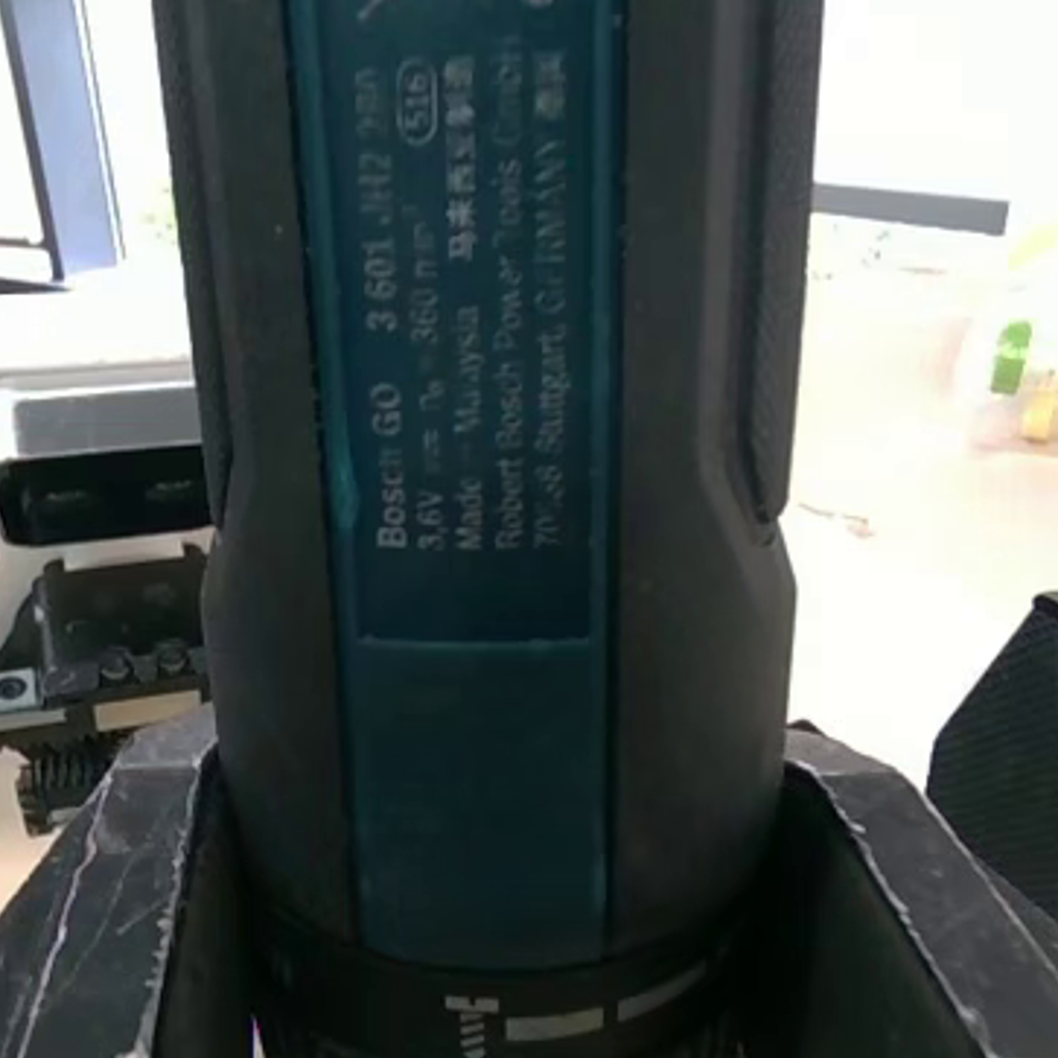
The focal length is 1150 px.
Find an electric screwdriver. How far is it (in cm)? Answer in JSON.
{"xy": [491, 155], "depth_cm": 5.7}
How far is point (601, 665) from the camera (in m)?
0.062
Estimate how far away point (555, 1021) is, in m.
0.070
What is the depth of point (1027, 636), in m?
0.126
